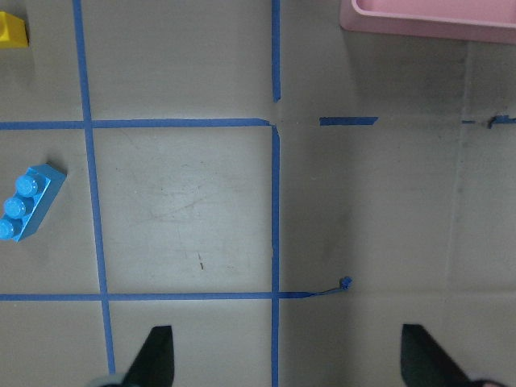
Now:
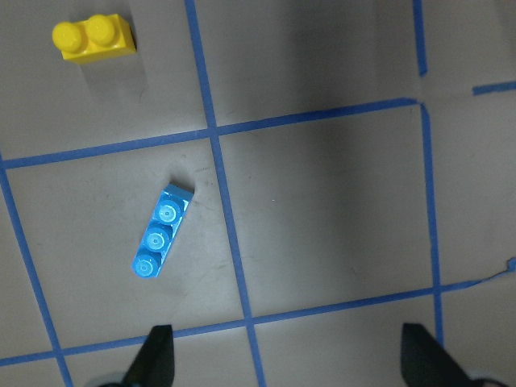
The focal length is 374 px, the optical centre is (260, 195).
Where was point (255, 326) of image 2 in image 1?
[109, 302]
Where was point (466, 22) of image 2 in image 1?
[317, 63]
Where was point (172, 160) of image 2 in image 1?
[49, 142]
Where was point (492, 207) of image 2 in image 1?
[332, 228]
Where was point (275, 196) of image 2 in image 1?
[138, 188]
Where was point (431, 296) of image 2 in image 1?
[270, 300]
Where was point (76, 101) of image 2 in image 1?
out of view
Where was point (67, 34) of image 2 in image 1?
out of view
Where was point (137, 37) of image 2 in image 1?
[30, 34]
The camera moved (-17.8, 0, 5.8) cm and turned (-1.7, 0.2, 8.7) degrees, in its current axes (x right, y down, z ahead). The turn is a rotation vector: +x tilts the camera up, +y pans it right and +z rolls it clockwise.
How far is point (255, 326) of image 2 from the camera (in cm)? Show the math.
In image 1: (109, 302)
Lens distortion: small
With the camera's turn undone = (109, 302) rotated by (1.7, -0.2, -8.7) degrees = (126, 312)
Parallax in x = 126 - 255 = -129 px
Pixels from centre = 126 - 260 = -134 px
Depth = (focal length * move right - pixels from centre * move ahead) / parallax = (374 * (-17.8) - (-134) * 5.8) / (-129) = (-6657.2 - (-777.2)) / (-129) = -5880 / (-129) = 45.6 cm
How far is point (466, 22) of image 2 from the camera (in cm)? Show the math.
In image 1: (317, 63)
Lens distortion: small
With the camera's turn undone = (317, 63) rotated by (1.7, -0.2, -8.7) degrees = (295, 43)
Parallax in x = 295 - 466 = -171 px
Pixels from centre = 295 - 260 = 35 px
Depth = (focal length * move right - pixels from centre * move ahead) / parallax = (374 * (-17.8) - 35 * 5.8) / (-171) = (-6657.2 - 203) / (-171) = -6860.2 / (-171) = 40.1 cm
